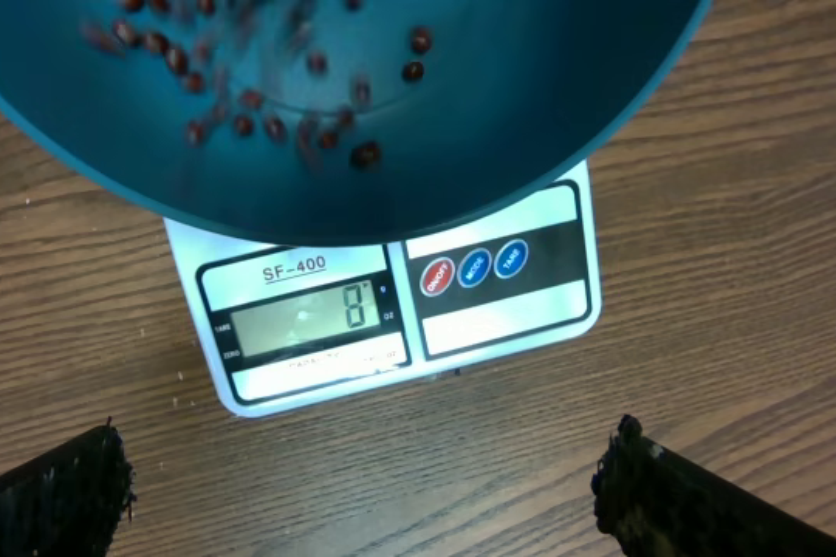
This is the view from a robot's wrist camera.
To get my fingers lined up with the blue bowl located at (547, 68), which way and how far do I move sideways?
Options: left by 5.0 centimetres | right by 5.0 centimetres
right by 5.0 centimetres
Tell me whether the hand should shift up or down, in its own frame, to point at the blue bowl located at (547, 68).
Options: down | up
up
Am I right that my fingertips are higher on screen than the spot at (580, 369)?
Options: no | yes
no
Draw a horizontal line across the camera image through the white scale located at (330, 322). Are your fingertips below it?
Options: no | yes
yes
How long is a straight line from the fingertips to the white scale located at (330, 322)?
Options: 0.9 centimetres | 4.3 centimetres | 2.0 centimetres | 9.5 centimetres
9.5 centimetres
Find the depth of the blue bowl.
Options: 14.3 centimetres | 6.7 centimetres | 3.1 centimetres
14.3 centimetres
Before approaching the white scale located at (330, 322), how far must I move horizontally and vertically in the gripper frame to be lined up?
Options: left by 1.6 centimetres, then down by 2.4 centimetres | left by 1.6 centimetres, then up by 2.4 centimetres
left by 1.6 centimetres, then down by 2.4 centimetres
